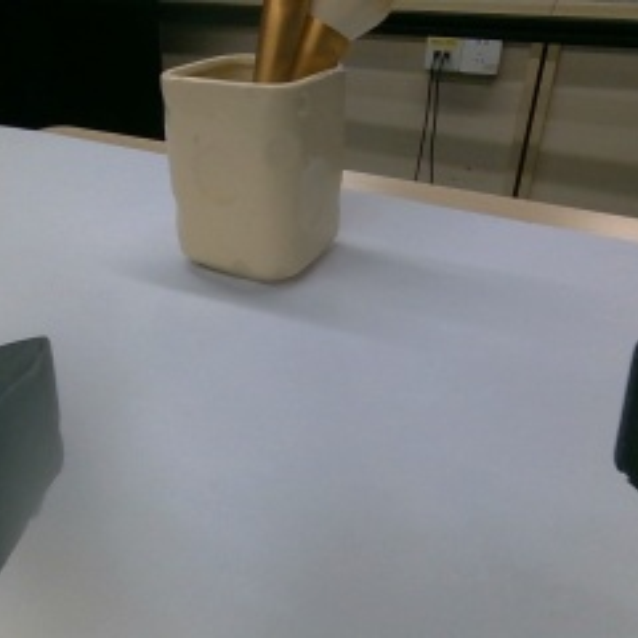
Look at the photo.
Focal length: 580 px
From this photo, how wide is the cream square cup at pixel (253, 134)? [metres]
0.096 m
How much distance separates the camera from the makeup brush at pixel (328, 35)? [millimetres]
298 mm
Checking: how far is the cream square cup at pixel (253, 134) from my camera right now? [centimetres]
28.0 cm
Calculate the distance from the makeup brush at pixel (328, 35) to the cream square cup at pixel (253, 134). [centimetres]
7.1 cm
